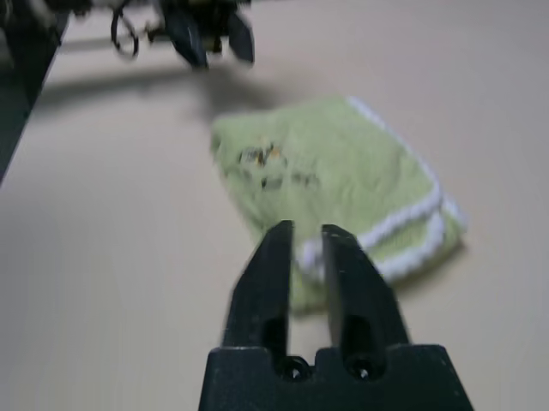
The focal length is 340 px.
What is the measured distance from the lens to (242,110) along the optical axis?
340 millimetres

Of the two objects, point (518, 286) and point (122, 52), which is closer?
point (518, 286)

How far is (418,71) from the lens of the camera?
420mm

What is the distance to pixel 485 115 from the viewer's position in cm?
34.8

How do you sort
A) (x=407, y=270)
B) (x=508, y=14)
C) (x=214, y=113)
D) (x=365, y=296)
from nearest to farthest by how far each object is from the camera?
(x=365, y=296), (x=407, y=270), (x=214, y=113), (x=508, y=14)

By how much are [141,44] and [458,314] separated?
485 mm

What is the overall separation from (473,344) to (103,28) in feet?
1.95

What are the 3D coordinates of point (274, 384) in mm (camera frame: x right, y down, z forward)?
(1, 30, 57)

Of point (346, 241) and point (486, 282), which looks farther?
point (486, 282)

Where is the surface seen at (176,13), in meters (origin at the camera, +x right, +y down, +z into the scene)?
(-0.086, -0.175, 0.304)

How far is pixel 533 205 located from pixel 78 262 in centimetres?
32.4

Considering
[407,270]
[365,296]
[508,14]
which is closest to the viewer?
[365,296]

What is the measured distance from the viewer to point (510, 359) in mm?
172

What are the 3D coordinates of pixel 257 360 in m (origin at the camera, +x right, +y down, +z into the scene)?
(-0.002, 0.028, 0.060)

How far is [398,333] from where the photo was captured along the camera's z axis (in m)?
0.08

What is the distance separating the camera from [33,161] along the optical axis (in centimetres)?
28.0

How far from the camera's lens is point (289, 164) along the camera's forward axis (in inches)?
9.02

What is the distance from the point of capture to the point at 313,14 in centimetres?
57.4

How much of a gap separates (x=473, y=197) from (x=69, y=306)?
285 mm

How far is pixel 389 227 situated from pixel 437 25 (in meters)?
0.51

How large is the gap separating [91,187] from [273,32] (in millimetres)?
382

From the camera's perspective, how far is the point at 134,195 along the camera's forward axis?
25.2 centimetres

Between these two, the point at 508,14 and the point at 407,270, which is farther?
the point at 508,14
